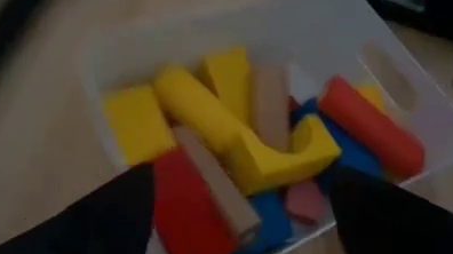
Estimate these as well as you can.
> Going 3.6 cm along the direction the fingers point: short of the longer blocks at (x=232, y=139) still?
Yes.
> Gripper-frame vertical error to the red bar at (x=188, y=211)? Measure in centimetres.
5 cm down.
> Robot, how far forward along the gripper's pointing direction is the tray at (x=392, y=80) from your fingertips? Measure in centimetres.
15 cm.
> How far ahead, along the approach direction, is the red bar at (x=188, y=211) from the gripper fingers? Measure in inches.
2 in.
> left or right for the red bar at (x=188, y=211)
Left.
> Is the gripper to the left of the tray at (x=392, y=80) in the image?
Yes.
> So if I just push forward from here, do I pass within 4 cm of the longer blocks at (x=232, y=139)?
Yes.
